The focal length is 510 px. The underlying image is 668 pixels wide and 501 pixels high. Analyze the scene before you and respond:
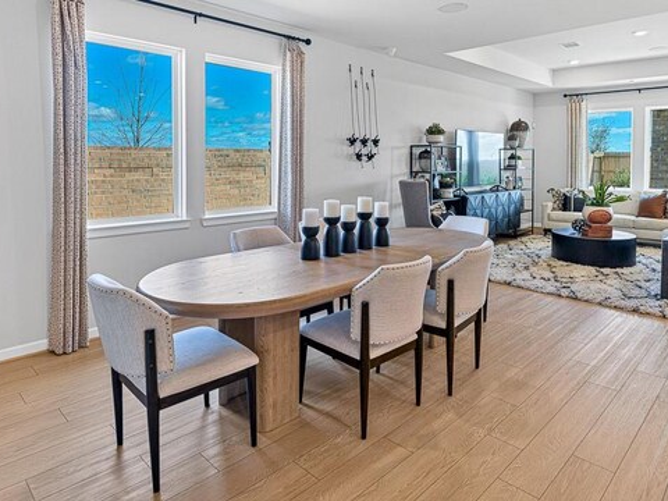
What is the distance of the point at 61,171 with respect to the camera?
3395 mm

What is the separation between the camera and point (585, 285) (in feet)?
17.1

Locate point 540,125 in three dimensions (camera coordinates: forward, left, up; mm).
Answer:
(9539, -3893, 2345)

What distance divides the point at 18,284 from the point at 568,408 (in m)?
3.47

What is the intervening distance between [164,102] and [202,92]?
1.04ft

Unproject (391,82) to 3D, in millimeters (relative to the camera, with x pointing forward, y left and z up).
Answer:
(6230, -708, 2047)

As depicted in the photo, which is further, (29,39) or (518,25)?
(518,25)

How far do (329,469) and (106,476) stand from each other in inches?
36.7

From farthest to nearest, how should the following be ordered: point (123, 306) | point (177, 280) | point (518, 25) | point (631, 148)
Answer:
point (631, 148) → point (518, 25) → point (177, 280) → point (123, 306)

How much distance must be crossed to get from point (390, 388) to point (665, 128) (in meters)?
7.86

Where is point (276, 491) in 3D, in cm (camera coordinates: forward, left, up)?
(205, 23, -96)

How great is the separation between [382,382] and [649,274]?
418 cm

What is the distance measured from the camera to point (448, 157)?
7.18 metres

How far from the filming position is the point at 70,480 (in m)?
2.14

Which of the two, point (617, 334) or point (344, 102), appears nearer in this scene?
point (617, 334)

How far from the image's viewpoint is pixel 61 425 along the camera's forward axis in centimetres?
261

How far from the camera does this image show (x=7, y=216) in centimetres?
334

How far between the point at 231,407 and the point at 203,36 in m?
3.03

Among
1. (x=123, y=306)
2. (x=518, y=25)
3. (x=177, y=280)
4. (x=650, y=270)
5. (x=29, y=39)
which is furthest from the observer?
(x=650, y=270)

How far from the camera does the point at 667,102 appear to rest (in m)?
8.11

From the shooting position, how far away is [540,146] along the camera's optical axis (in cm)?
962

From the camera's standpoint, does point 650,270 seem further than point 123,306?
Yes

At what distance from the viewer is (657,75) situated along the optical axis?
24.6ft
